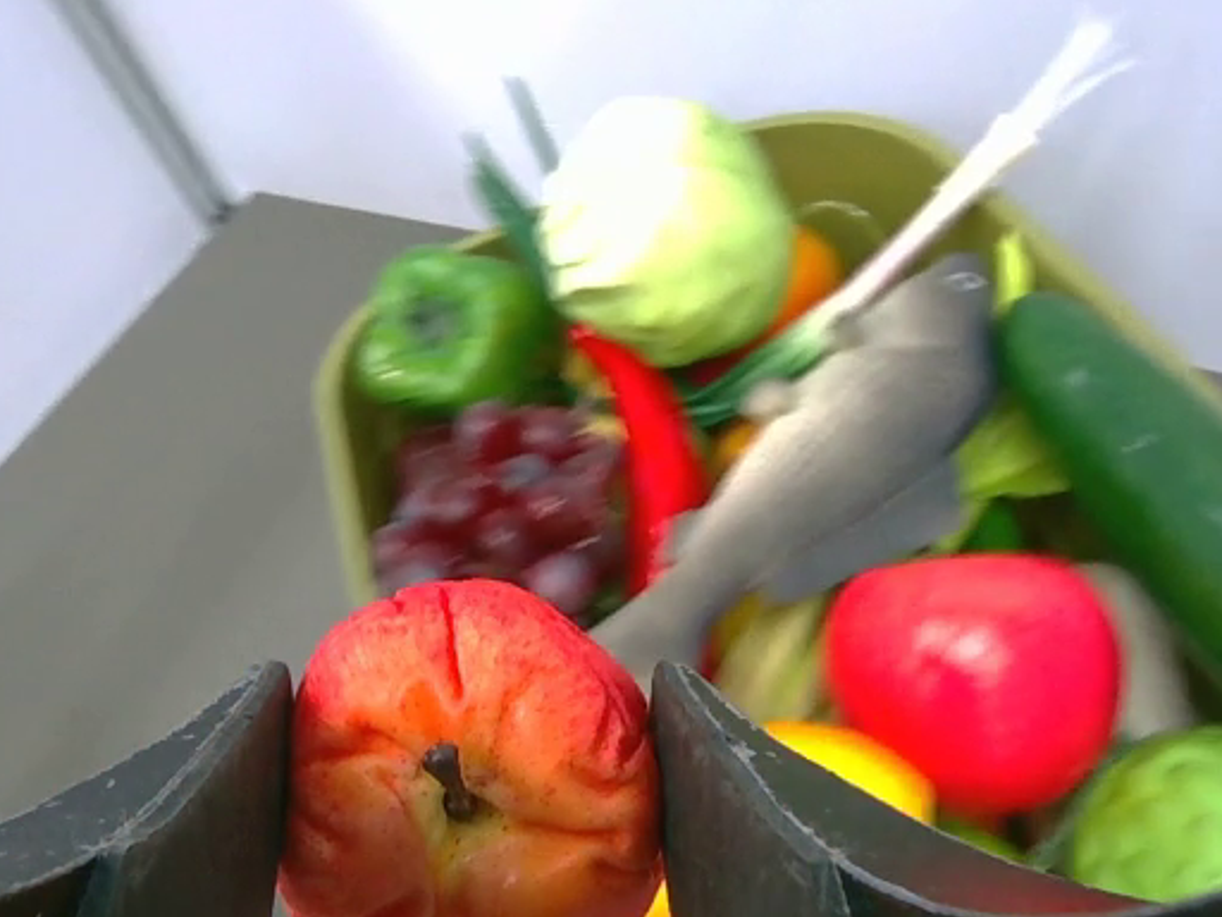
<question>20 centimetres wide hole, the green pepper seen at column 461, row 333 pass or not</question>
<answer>Yes.</answer>
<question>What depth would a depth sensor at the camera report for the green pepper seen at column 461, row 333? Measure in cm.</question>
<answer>37.5</answer>
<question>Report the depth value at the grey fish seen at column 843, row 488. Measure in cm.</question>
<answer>28.6</answer>
